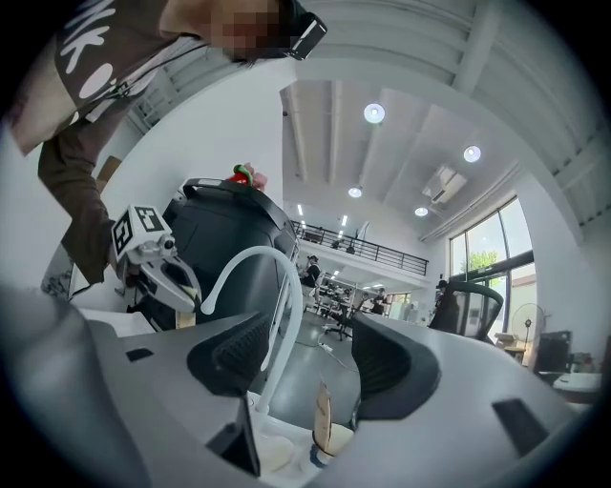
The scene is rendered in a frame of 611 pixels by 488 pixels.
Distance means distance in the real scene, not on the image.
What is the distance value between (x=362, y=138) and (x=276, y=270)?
5.873m

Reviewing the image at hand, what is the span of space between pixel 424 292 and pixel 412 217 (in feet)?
11.849

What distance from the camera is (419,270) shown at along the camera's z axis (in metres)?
5.621

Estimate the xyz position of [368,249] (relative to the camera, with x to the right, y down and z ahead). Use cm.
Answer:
(290.8, 34.5, 641.7)

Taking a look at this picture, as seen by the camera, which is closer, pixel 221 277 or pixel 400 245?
pixel 221 277

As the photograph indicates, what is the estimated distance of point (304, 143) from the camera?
213.09 inches

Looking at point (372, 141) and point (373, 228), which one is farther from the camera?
point (373, 228)

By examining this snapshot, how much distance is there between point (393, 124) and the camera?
3316 mm

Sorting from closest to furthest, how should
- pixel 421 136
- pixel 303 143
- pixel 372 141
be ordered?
pixel 421 136, pixel 372 141, pixel 303 143

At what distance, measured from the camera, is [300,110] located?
4.084 m

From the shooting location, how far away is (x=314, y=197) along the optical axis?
7.190 metres

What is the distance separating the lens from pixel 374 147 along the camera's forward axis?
4307 millimetres

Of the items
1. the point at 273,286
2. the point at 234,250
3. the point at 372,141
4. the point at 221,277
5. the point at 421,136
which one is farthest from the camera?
the point at 372,141

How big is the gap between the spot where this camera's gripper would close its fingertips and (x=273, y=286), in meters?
0.475

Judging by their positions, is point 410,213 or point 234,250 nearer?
point 234,250

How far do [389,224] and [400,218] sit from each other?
0.704 meters

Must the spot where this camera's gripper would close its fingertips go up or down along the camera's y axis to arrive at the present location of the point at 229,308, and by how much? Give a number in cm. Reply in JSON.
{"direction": "down", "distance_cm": 14.3}

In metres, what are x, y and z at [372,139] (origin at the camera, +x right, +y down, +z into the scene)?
(2.285, -3.551, 4.116)

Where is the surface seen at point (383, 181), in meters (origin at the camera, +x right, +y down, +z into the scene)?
(3.337, -2.639, 5.588)

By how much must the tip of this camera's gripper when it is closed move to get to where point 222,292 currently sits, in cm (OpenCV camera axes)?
(-24.1, 9.6, 27.1)

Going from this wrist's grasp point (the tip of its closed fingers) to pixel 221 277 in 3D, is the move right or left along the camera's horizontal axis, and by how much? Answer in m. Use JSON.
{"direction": "left", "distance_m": 0.169}

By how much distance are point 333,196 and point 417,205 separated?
404.7 cm

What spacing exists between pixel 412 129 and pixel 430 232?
465.7 cm

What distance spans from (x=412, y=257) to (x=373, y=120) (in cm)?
597.3

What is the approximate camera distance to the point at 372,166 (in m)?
5.143

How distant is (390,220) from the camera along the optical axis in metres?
6.557

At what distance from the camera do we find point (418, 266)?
572.4 cm
